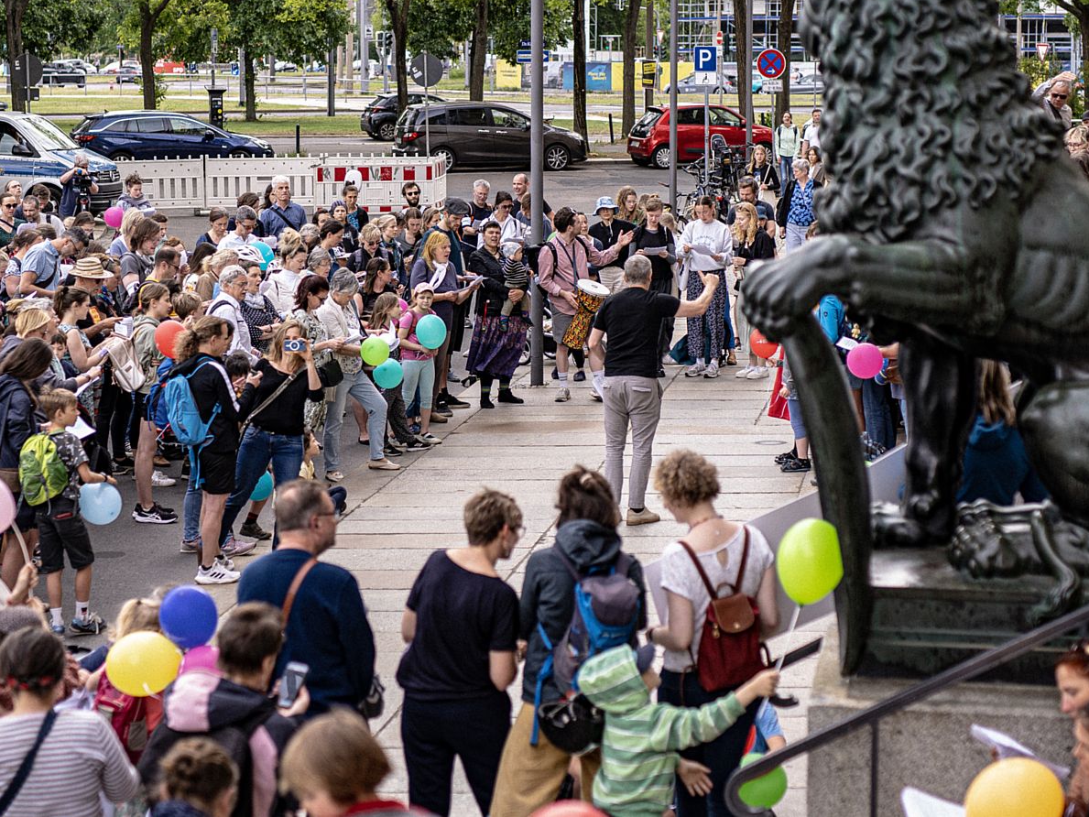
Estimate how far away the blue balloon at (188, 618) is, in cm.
671.9
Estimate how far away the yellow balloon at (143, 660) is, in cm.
648.4
